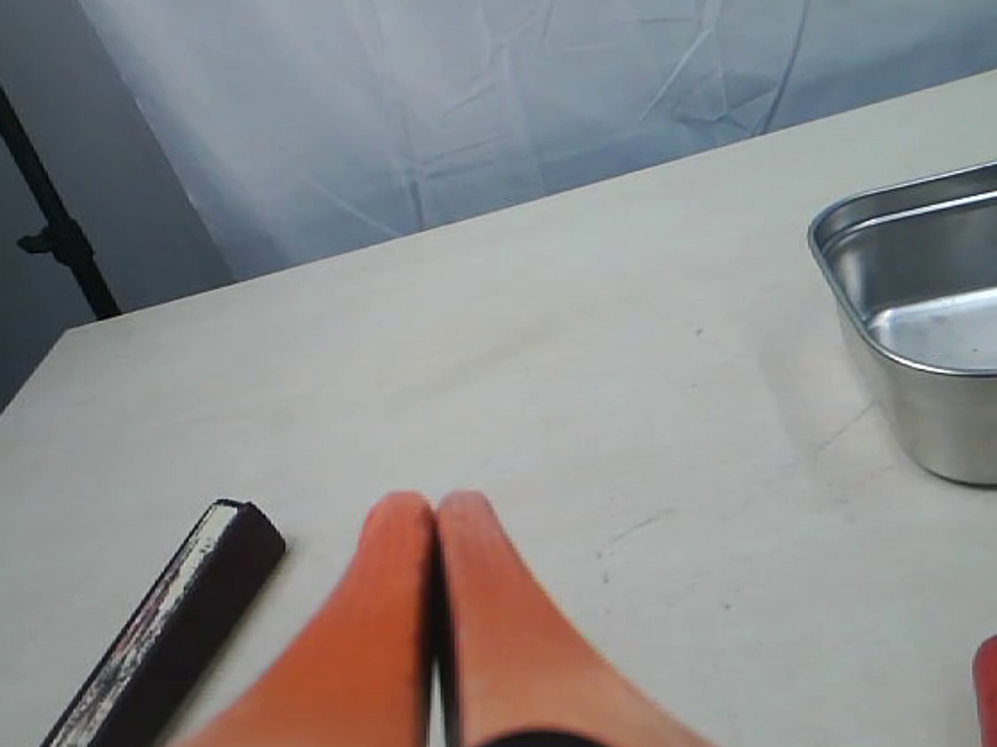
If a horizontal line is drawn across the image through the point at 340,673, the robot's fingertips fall above it.
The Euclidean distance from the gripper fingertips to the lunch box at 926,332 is 37.8 cm.
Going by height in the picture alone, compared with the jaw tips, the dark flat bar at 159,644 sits lower.
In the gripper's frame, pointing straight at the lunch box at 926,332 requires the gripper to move down.
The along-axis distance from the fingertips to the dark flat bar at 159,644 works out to 19.6 cm.
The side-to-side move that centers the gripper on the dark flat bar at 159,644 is 11.1 cm to the left.
